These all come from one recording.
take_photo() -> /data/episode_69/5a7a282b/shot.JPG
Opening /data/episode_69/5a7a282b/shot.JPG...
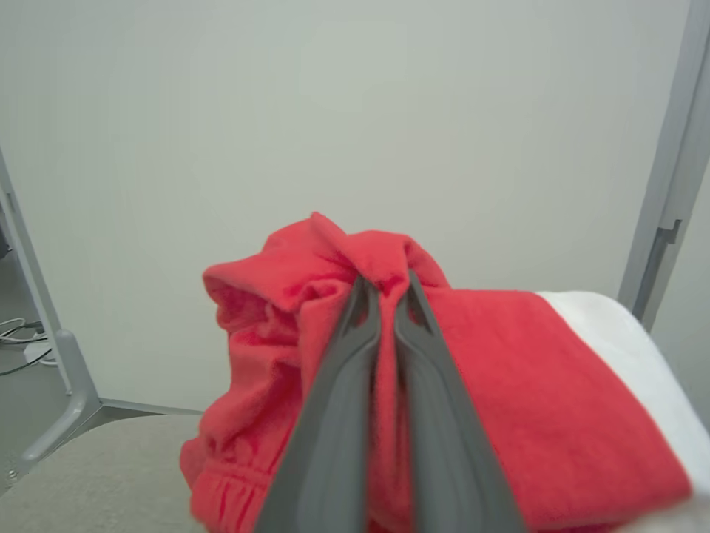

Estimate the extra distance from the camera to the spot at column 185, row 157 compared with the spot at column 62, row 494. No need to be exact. 9 inches
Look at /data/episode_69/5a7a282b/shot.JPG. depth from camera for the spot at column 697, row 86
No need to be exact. 15 inches
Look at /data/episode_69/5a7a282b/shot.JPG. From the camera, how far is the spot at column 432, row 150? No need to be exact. 18 inches
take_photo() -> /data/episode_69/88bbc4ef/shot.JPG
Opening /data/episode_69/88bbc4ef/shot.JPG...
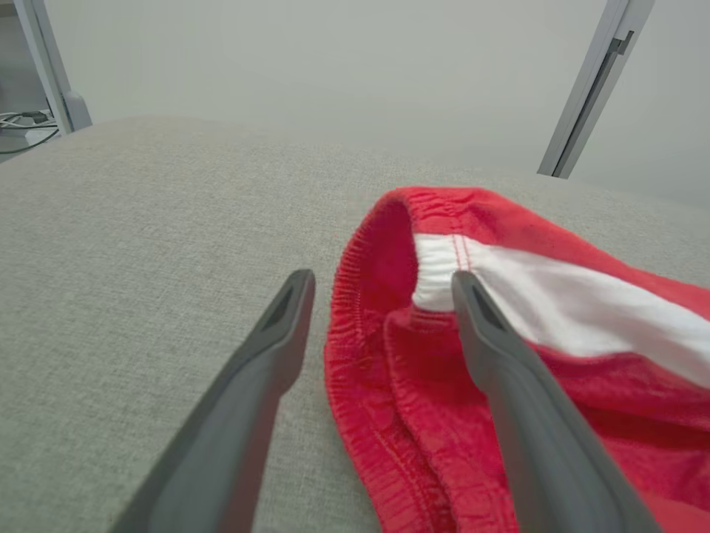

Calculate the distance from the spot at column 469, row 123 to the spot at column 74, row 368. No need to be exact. 26 inches
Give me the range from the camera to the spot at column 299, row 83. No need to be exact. 26 inches
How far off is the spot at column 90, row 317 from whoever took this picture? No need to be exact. 8 inches
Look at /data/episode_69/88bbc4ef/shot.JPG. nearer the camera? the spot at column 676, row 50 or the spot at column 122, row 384 the spot at column 122, row 384
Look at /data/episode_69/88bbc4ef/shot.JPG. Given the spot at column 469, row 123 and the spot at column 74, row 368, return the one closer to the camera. the spot at column 74, row 368
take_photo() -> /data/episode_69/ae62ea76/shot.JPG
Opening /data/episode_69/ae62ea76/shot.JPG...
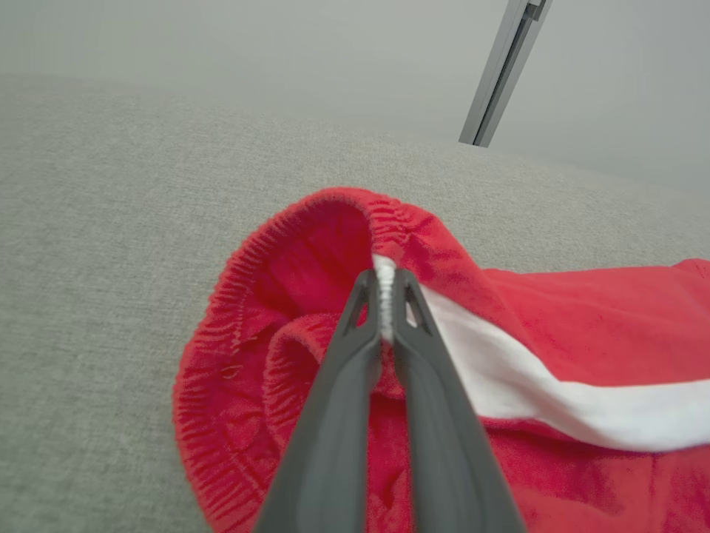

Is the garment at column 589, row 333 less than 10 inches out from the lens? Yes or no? yes
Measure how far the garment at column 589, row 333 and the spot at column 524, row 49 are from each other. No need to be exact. 24 inches
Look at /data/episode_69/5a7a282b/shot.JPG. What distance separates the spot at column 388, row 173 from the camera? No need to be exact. 19 inches
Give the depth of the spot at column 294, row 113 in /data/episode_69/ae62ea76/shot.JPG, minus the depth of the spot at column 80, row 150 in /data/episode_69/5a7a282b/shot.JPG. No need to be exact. -8 inches
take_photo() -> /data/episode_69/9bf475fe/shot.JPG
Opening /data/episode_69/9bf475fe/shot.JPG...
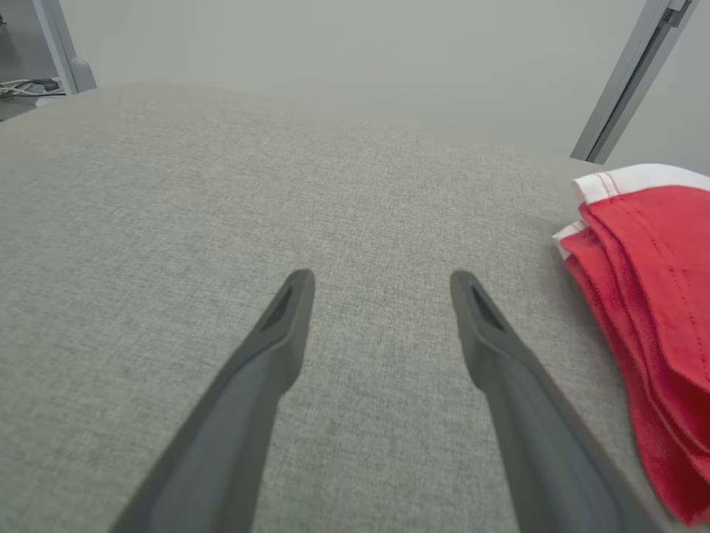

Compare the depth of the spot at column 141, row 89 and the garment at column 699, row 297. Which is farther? the spot at column 141, row 89
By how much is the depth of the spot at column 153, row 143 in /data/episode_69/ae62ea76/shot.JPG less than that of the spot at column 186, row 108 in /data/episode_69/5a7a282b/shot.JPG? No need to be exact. 9 inches
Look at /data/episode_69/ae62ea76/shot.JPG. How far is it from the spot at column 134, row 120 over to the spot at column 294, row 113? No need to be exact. 5 inches
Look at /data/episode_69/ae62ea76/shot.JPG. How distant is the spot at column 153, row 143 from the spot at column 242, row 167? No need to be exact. 3 inches
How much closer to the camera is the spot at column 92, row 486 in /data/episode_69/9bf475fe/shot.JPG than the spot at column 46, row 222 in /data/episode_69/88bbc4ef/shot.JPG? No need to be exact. 5 inches
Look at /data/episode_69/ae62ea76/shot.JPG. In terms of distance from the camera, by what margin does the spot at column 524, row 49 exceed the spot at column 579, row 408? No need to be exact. 18 inches
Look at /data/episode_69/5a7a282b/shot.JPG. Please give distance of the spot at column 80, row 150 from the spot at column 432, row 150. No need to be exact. 20 inches
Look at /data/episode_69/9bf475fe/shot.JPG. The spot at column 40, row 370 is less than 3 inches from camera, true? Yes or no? no
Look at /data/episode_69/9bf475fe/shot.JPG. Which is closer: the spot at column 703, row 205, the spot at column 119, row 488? the spot at column 119, row 488
